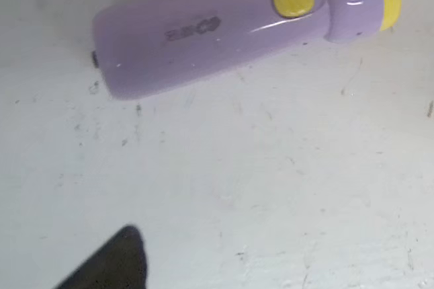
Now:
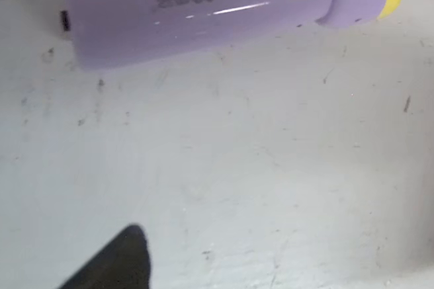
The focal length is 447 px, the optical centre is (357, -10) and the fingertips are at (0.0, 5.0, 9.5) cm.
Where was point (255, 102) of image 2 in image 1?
[277, 116]
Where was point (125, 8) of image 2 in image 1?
[140, 45]
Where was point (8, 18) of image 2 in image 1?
[59, 59]
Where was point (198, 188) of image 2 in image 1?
[229, 196]
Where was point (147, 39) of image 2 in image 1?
[162, 69]
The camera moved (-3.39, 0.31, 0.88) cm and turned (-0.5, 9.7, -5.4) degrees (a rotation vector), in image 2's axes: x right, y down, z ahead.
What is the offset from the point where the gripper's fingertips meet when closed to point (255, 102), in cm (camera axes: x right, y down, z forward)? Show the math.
In image 1: (277, 116)
Lens distortion: small
Corrected for the turn = (277, 116) rotated by (0.5, -9.7, 5.4) degrees = (184, 106)
Parallax in x = 184 − 255 = -71 px
Pixels from centre = 184 − 357 = -173 px
Depth = (focal length × move right − pixels from centre × move ahead) ÷ parallax = (447 × (-3.39) − (-173) × 0.88) ÷ (-71) = (-1515.33 − (-152.24)) ÷ (-71) = -1363.09 ÷ (-71) = 19.2 cm
Right of the camera ≈ -4.4 cm
Down from the camera ≈ 4.5 cm
From the fingertips = (right, down, depth) − fingertips = (-4.4, 4.5, 19.2) − (0.0, 5.0, 9.5) = (-4.4, -0.5, 9.7) cm
Would the fingertips close on that exact spot? no
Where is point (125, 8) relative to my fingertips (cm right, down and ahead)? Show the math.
In image 1: (140, 45)
Lens distortion: small
Corrected for the turn = (140, 45) rotated by (0.5, -9.7, 5.4) degrees = (33, 20)
Parallax in x = 33 − 125 = -92 px
Pixels from centre = 33 − 357 = -324 px
Depth = (focal length × move right − pixels from centre × move ahead) ÷ parallax = (447 × (-3.39) − (-324) × 0.88) ÷ (-92) = (-1515.33 − (-285.12)) ÷ (-92) = -1230.21 ÷ (-92) = 13.4 cm
Right of the camera = (x − centre x) × depth ÷ focal length = (125 − 357) × 13.4 ÷ 447 = -7.0 cm
Down from the camera = (y − centre y) × depth ÷ focal length = (8 − (-10)) × 13.4 ÷ 447 = 0.5 cm
From the fingertips = (right, down, depth) − fingertips = (-7.0, 0.5, 13.4) − (0.0, 5.0, 9.5) = (-7.0, -4.5, 3.9) cm
Would the fingertips close on that exact spot? no
